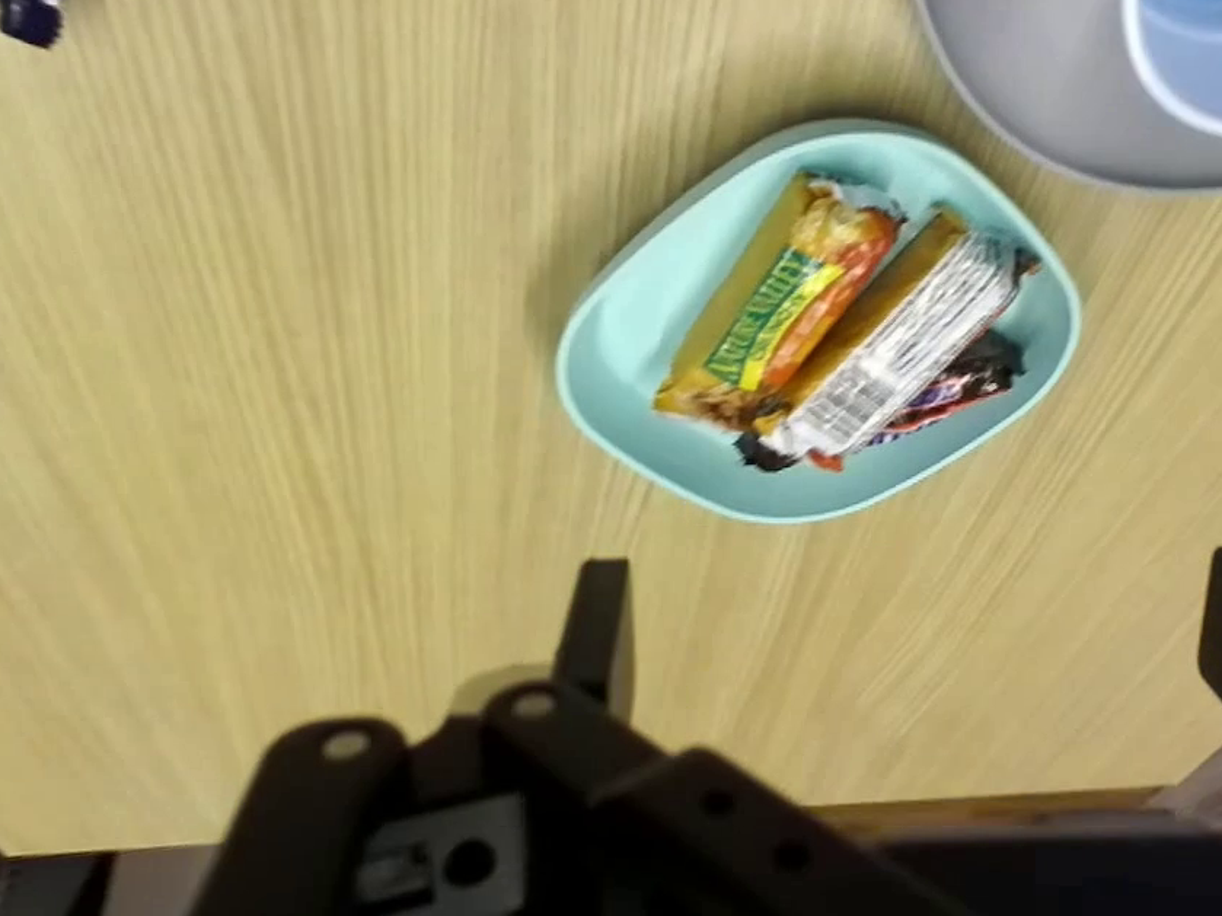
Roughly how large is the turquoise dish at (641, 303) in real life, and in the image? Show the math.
Real span ~ 18.3 cm
Opposite edges: (632, 466), (1002, 195)
Apparent span = sqrt((1002 - 632)**2 + (466 - 195)**2) = 459 px
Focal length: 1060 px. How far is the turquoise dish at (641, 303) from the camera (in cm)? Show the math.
Depth = focal length * real span / apparent span = 1060 * 18.3 / 459 = 42.3 cm
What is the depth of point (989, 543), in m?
0.591
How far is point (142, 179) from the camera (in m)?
0.353
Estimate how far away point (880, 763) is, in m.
0.802
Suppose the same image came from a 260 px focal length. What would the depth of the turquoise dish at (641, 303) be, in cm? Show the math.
Depth = focal length * real span / apparent span = 260 * 18.3 / 459 = 10.4 cm
